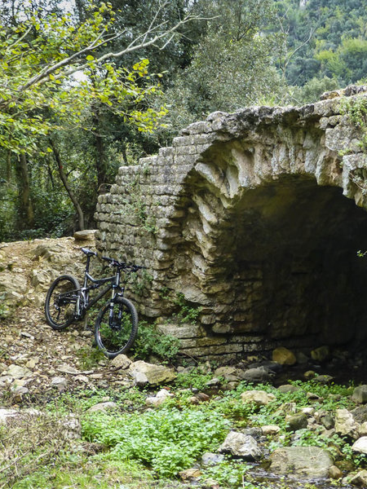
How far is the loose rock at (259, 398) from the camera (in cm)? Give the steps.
Edges: (240, 396), (275, 398)
Real size ≈ 37.9 cm
Size in pixels = √((275 − 240)² + (398 − 396)²) = 35 px
Focal length ≈ 570 px
Depth = focal length × real size ÷ size in pixels = 570 × 37.9 ÷ 35 = 617.2 cm
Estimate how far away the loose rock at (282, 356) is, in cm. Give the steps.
Edges: (271, 358), (296, 358)
Real size ≈ 35.1 cm
Size in pixels = 296 − 271 = 25 px
Depth = focal length × real size ÷ size in pixels = 570 × 35.1 ÷ 25 = 800.3 cm
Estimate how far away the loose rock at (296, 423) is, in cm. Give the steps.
Edges: (285, 421), (308, 421)
Real size ≈ 20.7 cm
Size in pixels = 308 − 285 = 23 px
Depth = focal length × real size ÷ size in pixels = 570 × 20.7 ÷ 23 = 513.0 cm
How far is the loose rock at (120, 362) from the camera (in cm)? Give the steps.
Edges: (109, 362), (132, 362)
Real size ≈ 28.0 cm
Size in pixels = 132 − 109 = 23 px
Depth = focal length × real size ÷ size in pixels = 570 × 28.0 ÷ 23 = 693.9 cm
